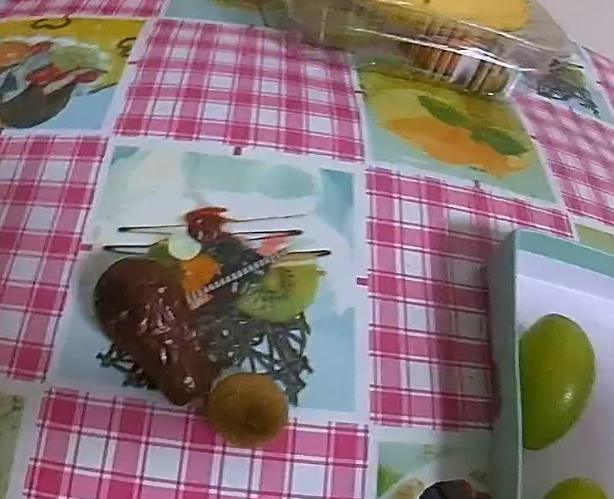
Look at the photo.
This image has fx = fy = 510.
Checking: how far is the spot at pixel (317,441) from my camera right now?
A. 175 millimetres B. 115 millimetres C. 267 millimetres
A

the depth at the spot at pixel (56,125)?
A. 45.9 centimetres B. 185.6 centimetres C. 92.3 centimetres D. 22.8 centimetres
D

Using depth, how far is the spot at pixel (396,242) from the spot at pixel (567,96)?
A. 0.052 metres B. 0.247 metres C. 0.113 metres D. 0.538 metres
B

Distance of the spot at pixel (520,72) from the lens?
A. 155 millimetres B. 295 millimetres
B

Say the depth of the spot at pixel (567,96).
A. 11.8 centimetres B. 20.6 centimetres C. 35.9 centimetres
C

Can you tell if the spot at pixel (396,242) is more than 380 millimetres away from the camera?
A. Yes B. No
B

